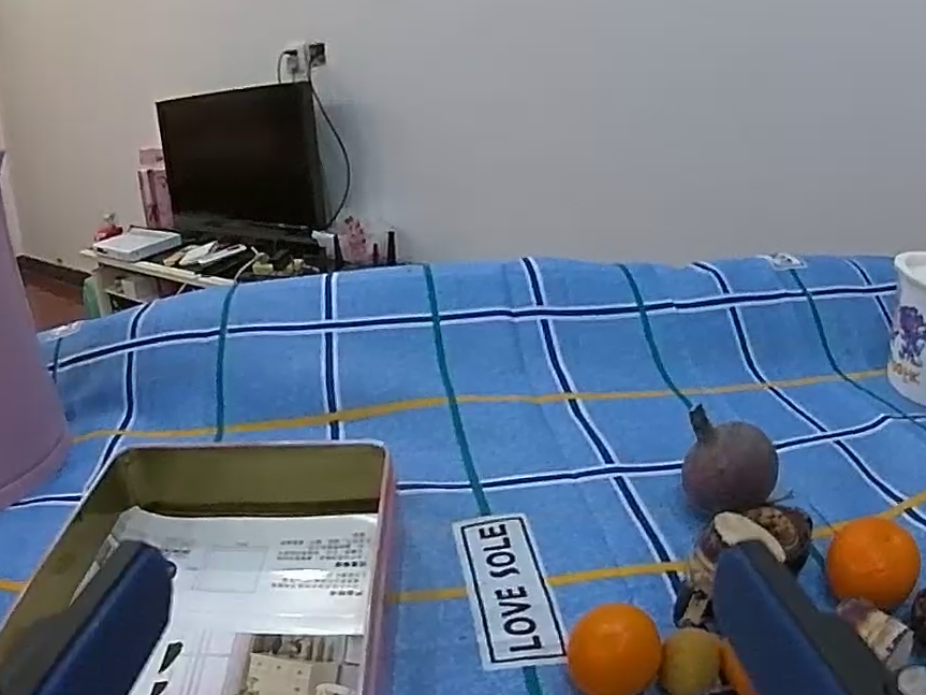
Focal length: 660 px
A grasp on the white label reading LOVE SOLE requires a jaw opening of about 3.5 centimetres.
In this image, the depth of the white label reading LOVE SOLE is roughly 27.1 centimetres.
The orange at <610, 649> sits 21.7 centimetres from the camera.
